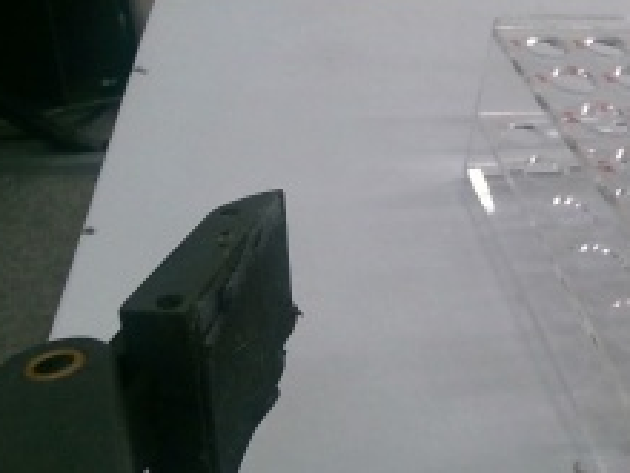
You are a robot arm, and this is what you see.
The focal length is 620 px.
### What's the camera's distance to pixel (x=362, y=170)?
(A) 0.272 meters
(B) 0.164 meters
A

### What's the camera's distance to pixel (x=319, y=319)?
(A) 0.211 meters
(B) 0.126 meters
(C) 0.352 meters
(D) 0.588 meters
A

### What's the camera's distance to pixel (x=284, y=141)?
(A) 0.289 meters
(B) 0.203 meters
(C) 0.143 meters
A

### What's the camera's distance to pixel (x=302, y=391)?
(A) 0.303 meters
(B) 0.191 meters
B

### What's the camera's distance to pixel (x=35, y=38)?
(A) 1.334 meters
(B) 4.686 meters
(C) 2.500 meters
A

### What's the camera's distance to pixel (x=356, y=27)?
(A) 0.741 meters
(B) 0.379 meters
B

